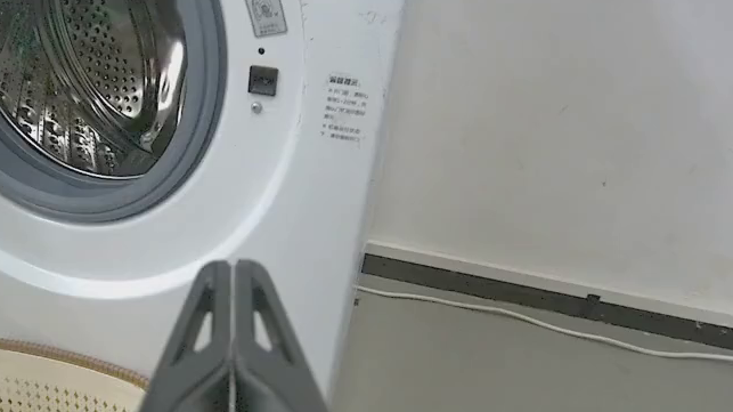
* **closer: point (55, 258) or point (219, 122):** Point (219, 122).
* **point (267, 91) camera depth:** 44.3 cm.
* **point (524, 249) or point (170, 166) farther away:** Point (524, 249).
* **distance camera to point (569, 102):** 94.5 cm.
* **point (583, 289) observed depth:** 107.0 cm.
